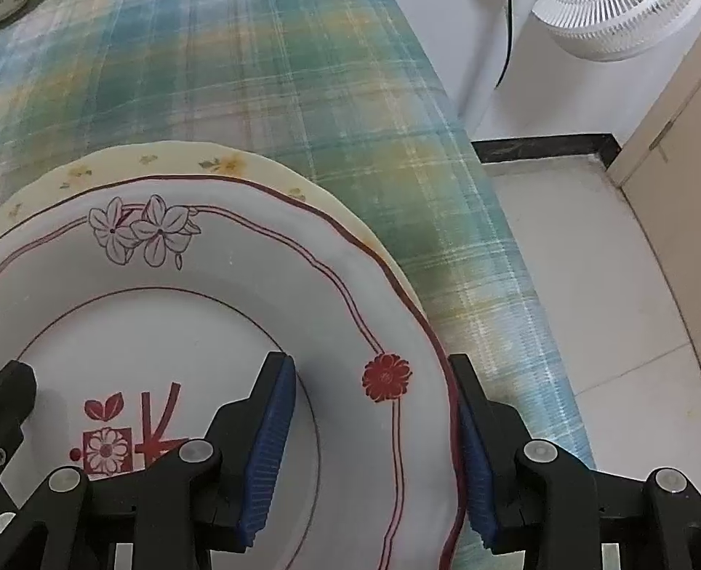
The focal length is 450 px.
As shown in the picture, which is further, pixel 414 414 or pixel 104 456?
pixel 104 456

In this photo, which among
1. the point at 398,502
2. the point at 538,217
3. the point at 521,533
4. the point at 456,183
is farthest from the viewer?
the point at 538,217

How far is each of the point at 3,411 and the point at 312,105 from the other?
0.198m

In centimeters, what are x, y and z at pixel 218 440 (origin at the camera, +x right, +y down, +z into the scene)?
(-2.6, 3.1, 8.3)

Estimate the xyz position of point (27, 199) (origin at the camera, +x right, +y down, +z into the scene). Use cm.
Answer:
(-12.4, -3.0, 13.7)

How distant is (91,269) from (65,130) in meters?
0.136

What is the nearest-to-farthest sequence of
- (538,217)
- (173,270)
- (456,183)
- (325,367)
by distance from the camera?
(325,367) → (173,270) → (456,183) → (538,217)

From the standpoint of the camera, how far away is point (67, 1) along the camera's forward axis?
0.274 m

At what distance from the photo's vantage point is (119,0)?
0.270 metres

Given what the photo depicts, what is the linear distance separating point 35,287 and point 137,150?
6.2 centimetres

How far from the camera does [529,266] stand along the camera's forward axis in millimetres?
1007

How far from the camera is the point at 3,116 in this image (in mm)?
217

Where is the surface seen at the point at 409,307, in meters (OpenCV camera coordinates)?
(0.014, 0.005, 0.105)

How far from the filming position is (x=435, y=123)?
22.1 centimetres

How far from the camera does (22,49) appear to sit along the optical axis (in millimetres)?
247

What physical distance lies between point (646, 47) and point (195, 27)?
485 mm

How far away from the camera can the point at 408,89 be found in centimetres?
23.1

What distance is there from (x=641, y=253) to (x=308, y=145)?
1152 mm

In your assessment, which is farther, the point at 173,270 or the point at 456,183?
the point at 456,183

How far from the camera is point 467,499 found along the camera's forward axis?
8.5 centimetres

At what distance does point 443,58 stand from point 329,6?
1.877ft

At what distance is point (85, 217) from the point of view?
132 mm

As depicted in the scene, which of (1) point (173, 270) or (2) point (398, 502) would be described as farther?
(1) point (173, 270)
